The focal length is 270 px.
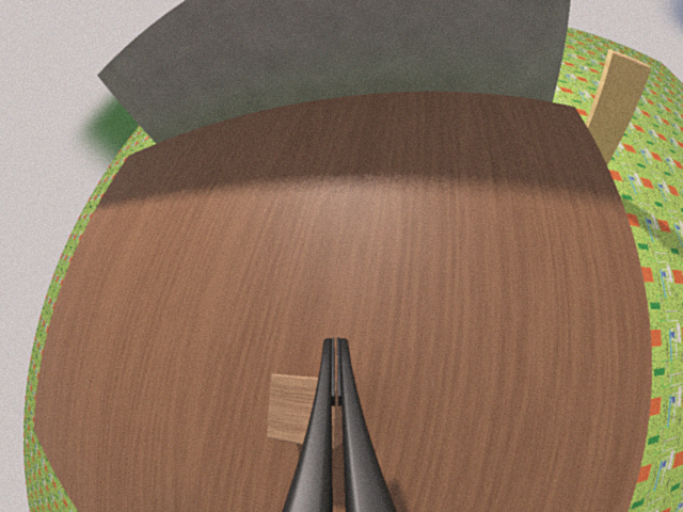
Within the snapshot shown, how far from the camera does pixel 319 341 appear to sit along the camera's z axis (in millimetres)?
218

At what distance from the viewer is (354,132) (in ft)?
1.070

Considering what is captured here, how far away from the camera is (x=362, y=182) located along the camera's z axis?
283 mm

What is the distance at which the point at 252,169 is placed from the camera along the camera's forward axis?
1.141 feet

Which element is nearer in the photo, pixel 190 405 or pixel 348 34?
pixel 190 405

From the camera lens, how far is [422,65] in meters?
0.382

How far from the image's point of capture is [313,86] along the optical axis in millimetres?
470

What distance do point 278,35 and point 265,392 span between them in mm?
538

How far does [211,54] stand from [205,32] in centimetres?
5.5

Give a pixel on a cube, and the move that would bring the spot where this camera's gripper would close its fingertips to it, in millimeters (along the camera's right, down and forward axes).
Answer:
[297,409], offset (-25, 51, 13)

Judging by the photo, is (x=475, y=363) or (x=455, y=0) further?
(x=455, y=0)

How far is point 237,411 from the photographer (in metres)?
0.205

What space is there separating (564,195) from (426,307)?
0.193m

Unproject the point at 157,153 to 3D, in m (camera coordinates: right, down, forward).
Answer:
(-0.425, -0.238, 0.500)

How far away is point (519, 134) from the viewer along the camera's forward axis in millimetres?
261

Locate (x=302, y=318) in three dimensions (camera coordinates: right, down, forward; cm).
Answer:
(-3.4, 5.4, 23.2)

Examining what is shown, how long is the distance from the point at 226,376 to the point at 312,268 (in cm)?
13.2
